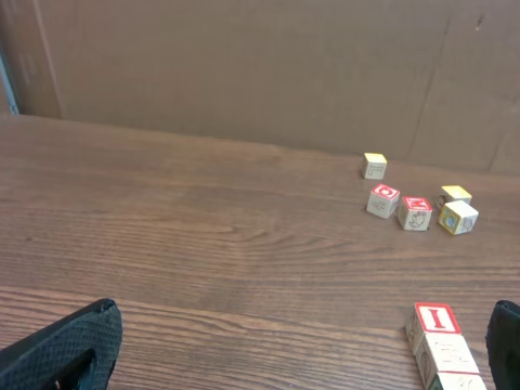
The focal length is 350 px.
Robot, how far up or down in your own frame do you need to shift to line up with the pale fish block near (442, 355), in centimeters? A rough figure will do. 14 cm down.
Check whether the pale fish block near (442, 355) lies right of the TCP. Yes.
Moving forward 22 cm along where it's aimed, does the hand stay short of the pale fish block near (442, 355)? No.
